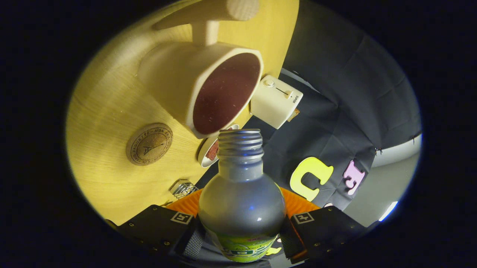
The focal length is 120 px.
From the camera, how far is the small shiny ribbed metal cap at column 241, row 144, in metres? 0.08 m
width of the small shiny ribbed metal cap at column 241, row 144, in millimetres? 29 mm
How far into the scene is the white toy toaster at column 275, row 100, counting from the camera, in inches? 15 in
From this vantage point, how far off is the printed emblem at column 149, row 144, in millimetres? 163 mm
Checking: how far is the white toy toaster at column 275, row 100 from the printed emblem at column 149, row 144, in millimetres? 374 mm
